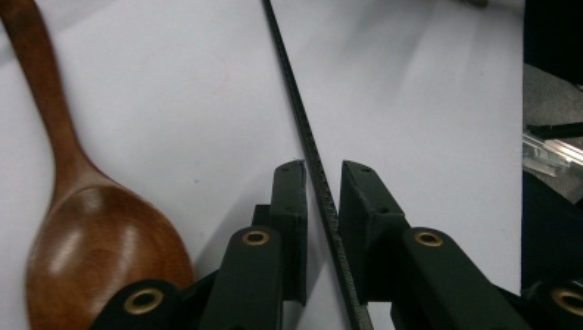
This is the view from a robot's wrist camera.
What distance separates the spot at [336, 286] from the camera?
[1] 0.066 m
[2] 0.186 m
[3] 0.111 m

[3] 0.111 m

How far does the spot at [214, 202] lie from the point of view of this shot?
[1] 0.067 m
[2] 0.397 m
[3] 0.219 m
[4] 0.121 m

[4] 0.121 m

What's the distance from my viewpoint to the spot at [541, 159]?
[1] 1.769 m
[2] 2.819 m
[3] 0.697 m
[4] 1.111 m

[4] 1.111 m

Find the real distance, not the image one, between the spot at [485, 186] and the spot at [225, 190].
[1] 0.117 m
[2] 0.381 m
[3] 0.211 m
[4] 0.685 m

[1] 0.117 m

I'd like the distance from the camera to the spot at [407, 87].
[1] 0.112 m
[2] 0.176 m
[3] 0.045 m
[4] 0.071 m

[2] 0.176 m

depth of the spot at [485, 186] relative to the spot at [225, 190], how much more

0.022 m

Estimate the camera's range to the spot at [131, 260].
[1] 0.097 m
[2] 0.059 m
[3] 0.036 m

[1] 0.097 m

